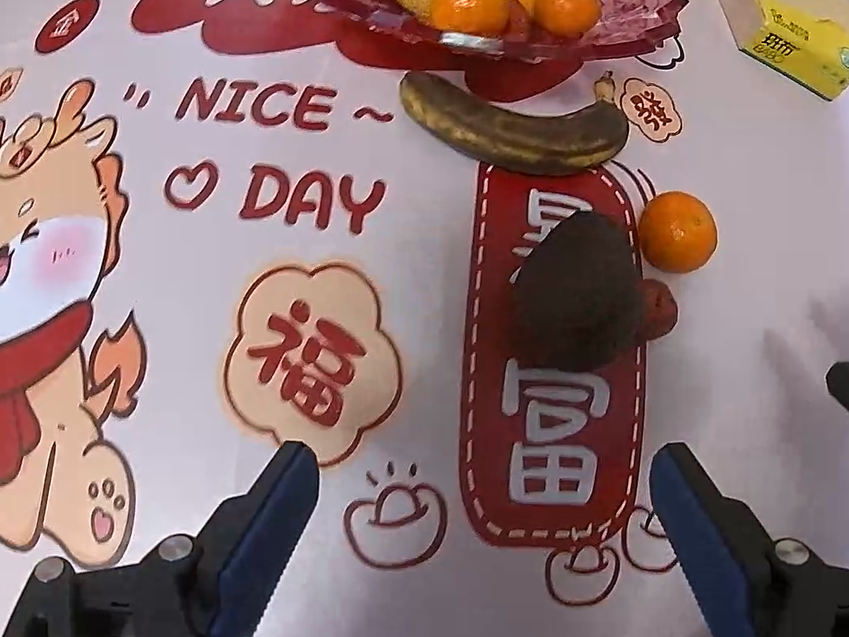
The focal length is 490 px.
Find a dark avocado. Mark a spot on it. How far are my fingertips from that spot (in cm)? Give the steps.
Where the fingertips would meet: pixel (477, 448), depth ≈ 13.1 cm
Dark avocado: pixel (574, 293), depth ≈ 19.0 cm
Ahead = object depth − fingertip depth = 19.0 − 13.1 = 5.9 cm
Right of the fingertips ≈ 3.8 cm
Down from the fingertips ≈ -4.5 cm
Straight-line distance = √(ahead² + right² + down²) = √(5.9² + 3.8² + (-4.5)²) = 8.3 cm
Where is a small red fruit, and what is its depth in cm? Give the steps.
Position in the image: (660, 308)
Opposite edges: (658, 338), (659, 281)
Size in pixels = √((659 − 658)² + (338 − 281)²) = 57 px
Actual size ≈ 2.8 cm
Depth = focal length × actual size ÷ size in pixels = 490 × 2.8 ÷ 57 = 24.1 cm
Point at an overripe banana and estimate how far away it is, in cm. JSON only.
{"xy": [513, 129], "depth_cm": 22.9}
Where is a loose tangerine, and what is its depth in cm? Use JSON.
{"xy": [678, 231], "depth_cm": 23.6}
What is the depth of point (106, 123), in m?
0.21
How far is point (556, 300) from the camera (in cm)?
19.1
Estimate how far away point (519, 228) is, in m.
0.25
